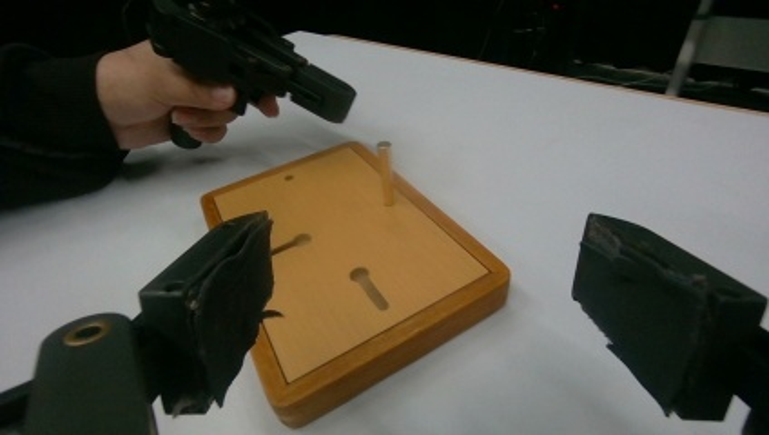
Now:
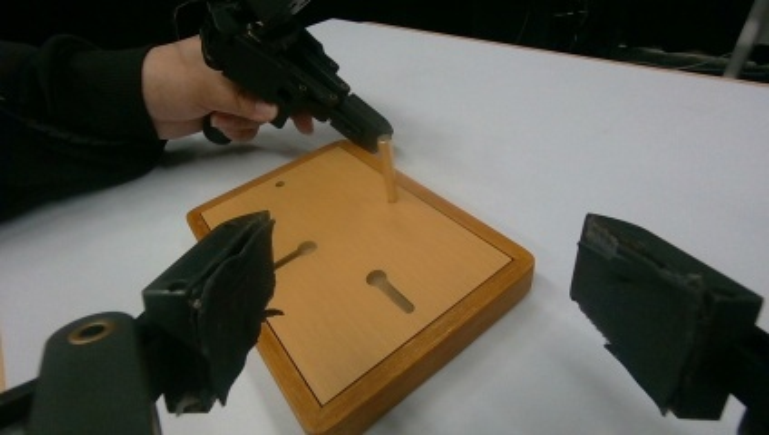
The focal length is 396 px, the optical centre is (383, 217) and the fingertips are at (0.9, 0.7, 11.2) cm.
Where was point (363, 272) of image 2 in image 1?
[348, 268]
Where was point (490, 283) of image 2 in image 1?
[463, 292]
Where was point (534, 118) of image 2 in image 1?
[492, 131]
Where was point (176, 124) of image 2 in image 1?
[137, 129]
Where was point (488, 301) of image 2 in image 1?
[458, 308]
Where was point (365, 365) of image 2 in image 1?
[333, 352]
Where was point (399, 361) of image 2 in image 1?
[365, 353]
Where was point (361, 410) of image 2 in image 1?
[324, 392]
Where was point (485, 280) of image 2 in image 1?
[459, 288]
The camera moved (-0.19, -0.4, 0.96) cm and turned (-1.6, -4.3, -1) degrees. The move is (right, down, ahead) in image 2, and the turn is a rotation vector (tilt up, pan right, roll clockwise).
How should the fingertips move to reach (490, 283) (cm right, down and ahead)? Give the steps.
Match in image 1: (463, 292)
Lens distortion: small
Corrected for the turn = (463, 292) rotated by (1.6, 4.3, 1) degrees = (493, 284)
Shift in x = 493 − 490 = 3 px, too small to triangulate
Depth ≈ 17.3 cm
Right of the camera = (x − centre x) × depth ÷ focal length = (490 − 383) × 17.3 ÷ 396 = 4.7 cm
Down from the camera = (y − centre y) × depth ÷ focal length = (283 − 217) × 17.3 ÷ 396 = 2.9 cm
From the fingertips = (right, down, depth) − fingertips = (4.7, 2.9, 17.3) − (0.9, 0.7, 11.2) = (3.8, 2.2, 6.1) cm
Would the fingertips close on that exact spot? no
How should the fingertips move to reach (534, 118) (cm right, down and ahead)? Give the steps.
Match in image 1: (492, 131)
Lens distortion: small
Corrected for the turn = (492, 131) rotated by (1.6, 4.3, 1) degrees = (527, 119)
Shift in x = 527 − 534 = -7 px, too small to triangulate
Depth ≈ 31.8 cm
Right of the camera = (x − centre x) × depth ÷ focal length = (534 − 383) × 31.8 ÷ 396 = 12.1 cm
Down from the camera = (y − centre y) × depth ÷ focal length = (118 − 217) × 31.8 ÷ 396 = -8.0 cm
From the fingertips = (right, down, depth) − fingertips = (12.1, -8.0, 31.8) − (0.9, 0.7, 11.2) = (11.2, -8.7, 20.6) cm
Would the fingertips close on that exact spot? no
